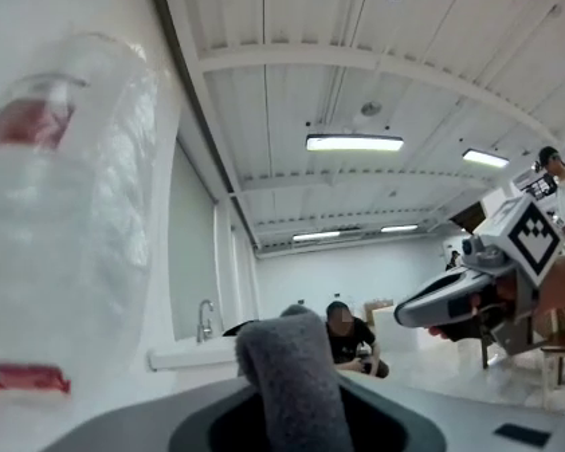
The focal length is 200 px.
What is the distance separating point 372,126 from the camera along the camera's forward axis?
238.2 centimetres

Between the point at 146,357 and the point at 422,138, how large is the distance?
366.5 cm

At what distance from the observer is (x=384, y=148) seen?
2.252m

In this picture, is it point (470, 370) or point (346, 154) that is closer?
point (470, 370)

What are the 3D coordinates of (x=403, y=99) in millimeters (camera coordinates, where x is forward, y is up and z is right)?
(1975, 1508, 1302)

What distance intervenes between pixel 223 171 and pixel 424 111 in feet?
8.879

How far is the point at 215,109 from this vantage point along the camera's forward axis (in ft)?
6.517

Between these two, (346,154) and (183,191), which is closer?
(183,191)

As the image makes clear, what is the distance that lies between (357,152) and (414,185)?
183.3cm

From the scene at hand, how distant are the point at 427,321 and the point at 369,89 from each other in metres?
2.441

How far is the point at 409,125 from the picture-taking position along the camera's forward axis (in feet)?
7.603

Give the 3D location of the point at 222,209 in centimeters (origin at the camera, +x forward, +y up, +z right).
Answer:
(295.3, 24.6, -87.2)

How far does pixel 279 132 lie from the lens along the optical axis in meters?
2.404

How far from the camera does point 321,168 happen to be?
10.307ft

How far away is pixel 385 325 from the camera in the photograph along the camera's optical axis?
271.9 centimetres

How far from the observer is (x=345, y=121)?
230.6 cm

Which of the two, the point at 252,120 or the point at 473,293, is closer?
the point at 473,293

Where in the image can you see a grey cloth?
[295, 393]
